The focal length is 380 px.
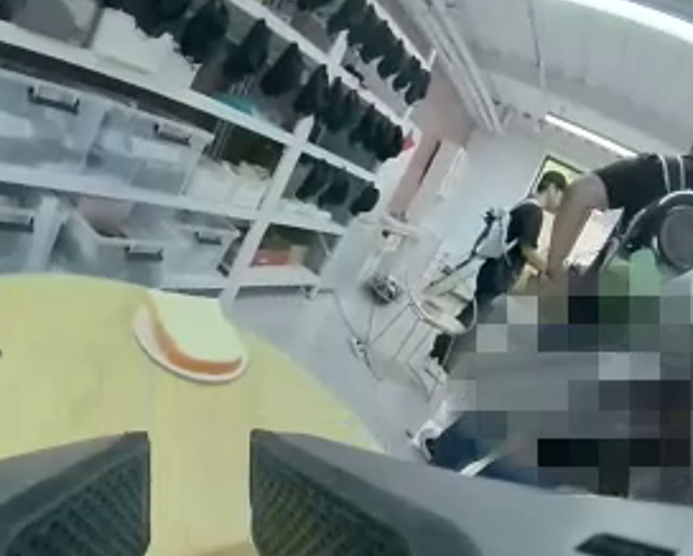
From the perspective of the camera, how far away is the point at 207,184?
1.575 meters

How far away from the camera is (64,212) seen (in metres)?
1.074

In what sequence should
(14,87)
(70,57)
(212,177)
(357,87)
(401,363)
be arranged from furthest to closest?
(401,363) → (357,87) → (212,177) → (70,57) → (14,87)

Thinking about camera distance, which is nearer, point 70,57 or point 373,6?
point 70,57

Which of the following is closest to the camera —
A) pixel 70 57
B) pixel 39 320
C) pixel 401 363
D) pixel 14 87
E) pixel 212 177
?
pixel 39 320

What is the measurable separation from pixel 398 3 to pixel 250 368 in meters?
3.544

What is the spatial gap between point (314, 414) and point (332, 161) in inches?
76.85

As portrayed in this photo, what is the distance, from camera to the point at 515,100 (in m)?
4.888

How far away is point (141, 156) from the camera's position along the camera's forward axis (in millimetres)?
1234

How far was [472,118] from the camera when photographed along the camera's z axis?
542.9cm

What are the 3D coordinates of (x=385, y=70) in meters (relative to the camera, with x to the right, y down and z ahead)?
(0.293, -1.204, 2.187)

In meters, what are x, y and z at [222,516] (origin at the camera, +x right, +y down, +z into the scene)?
(-0.087, 0.199, 0.284)

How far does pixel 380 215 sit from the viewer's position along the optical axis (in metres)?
3.310

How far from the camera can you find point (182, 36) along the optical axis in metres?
1.123

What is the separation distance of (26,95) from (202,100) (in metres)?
0.684

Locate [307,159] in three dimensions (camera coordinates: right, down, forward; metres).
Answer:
(-0.193, -0.646, 2.076)

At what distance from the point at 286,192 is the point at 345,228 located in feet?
2.795

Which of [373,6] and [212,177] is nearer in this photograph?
[212,177]

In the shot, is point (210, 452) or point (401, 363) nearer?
point (210, 452)

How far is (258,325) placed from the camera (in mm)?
2226

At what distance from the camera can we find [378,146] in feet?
8.219

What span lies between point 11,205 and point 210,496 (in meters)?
1.284

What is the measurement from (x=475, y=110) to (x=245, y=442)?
552.6 cm
